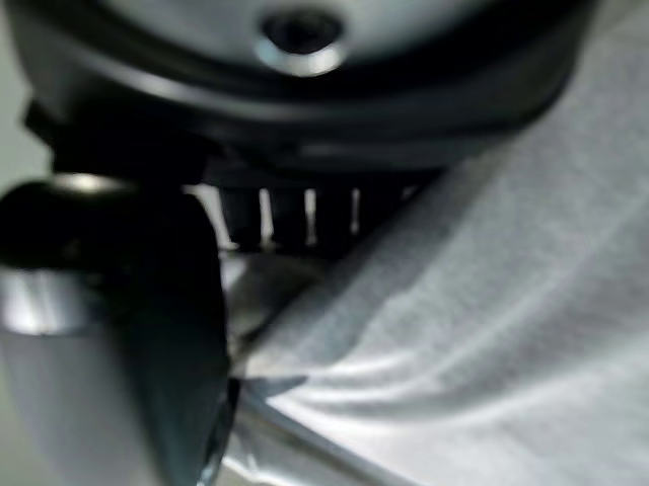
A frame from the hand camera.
the point at (371, 284) depth estimate (centimeters): 9.4
closest to lens, the point at (85, 302) or the point at (459, 219): point at (85, 302)
3D dist the point at (489, 280) to the point at (85, 302) (centimeters): 9.7
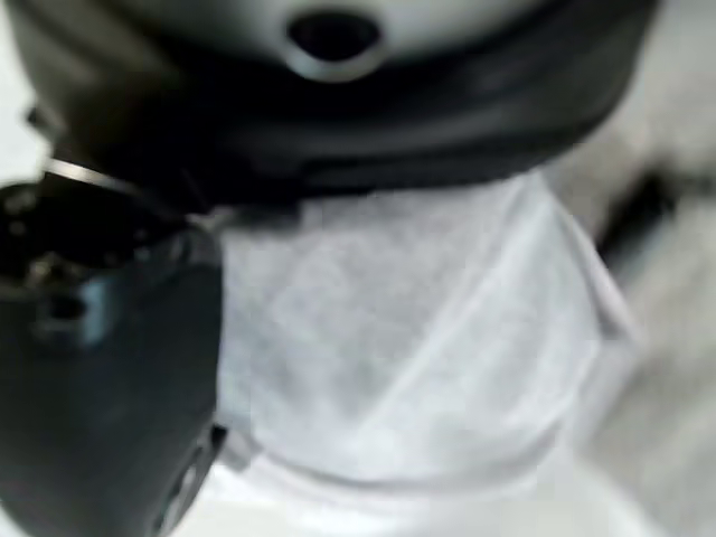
the point at (677, 274) depth estimate (centimeters): 15.2
closest to lens, the point at (258, 351) or the point at (548, 443): point at (258, 351)
3D dist the point at (225, 302) to the point at (677, 274) (centimeters): 19.2
